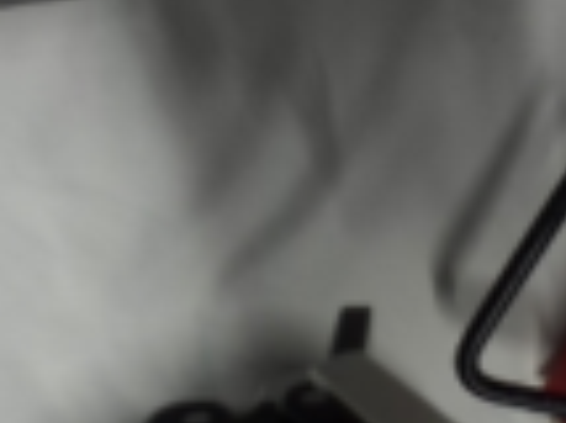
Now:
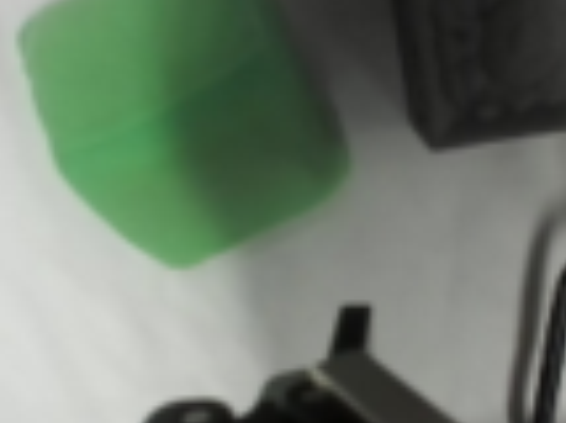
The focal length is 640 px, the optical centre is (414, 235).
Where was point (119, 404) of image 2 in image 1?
out of view
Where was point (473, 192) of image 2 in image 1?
[49, 96]
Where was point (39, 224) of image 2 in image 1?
out of view
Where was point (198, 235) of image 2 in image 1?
out of view
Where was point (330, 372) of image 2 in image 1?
on the gripper
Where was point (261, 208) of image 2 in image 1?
out of view
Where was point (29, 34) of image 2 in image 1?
out of view
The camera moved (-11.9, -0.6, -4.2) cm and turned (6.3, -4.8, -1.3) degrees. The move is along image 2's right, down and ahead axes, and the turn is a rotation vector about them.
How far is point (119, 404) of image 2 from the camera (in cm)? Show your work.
In image 1: out of view, so can't triangulate
Depth ~ 26.3 cm
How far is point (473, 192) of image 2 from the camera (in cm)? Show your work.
In image 1: (49, 96)
Lens distortion: small
With the camera's turn undone = (49, 96) rotated by (-6.3, 4.8, 1.3) degrees = (125, 165)
Disparity in x = 125 - 473 = -348 px
Pixels from centre = 125 - 414 = -289 px
Depth = (focal length * move right - pixels from centre * move ahead) / disparity = (640 * (-11.9) - (-289) * (-4.2)) / (-348) = (-7616 - 1213.8) / (-348) = -8829.8 / (-348) = 25.4 cm
